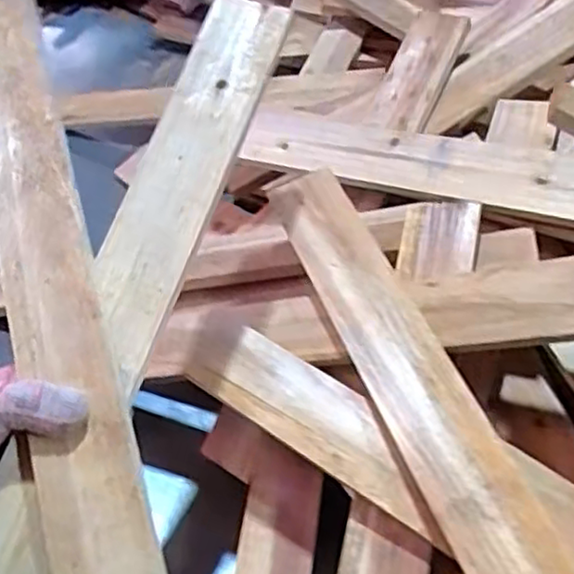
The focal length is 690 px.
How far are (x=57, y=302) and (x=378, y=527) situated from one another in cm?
26.5

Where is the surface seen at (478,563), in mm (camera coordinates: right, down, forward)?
(114, 165, 408)

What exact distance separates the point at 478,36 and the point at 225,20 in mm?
342

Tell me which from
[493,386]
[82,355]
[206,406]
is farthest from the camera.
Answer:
[206,406]

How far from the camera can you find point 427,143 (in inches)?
25.59

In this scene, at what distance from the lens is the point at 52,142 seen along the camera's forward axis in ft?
1.556

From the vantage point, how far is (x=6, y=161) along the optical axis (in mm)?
470

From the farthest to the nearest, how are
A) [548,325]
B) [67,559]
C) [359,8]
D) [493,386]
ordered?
[359,8], [493,386], [548,325], [67,559]

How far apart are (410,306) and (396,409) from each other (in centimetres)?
7.9

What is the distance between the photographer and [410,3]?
0.991m

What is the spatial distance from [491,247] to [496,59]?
9.99 inches

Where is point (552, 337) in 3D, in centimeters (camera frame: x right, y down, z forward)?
(18.1, 3.5, 47.6)

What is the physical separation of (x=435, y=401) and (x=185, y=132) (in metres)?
0.256

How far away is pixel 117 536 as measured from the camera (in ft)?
1.213

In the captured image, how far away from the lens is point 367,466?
476 mm

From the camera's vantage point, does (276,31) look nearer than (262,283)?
Yes

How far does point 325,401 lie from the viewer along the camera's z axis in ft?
1.645

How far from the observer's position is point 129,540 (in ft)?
1.213

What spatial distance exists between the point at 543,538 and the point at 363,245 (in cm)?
25.0

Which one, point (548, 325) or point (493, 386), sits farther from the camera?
point (493, 386)

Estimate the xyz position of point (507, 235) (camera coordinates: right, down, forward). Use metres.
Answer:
(0.182, -0.042, 0.579)

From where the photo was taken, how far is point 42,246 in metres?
0.440

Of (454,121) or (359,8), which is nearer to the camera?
(454,121)
